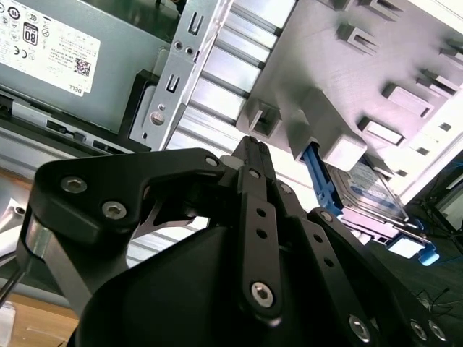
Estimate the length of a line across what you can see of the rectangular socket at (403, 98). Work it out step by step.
Actual size ≈ 6.3 cm
Edge pixels: (385, 88), (430, 113)
Size in the image = √((430 − 385)² + (113 − 88)²) = 51 px
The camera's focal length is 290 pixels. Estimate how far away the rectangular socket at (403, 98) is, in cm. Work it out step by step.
Depth = focal length × actual size / size in the image = 290 × 6.3 / 51 = 35.8 cm
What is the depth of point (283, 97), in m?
0.349
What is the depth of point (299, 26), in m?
0.308
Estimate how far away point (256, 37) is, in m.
0.320
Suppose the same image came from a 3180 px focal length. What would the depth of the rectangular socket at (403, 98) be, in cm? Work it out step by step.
Depth = focal length × actual size / size in the image = 3180 × 6.3 / 51 = 392.8 cm
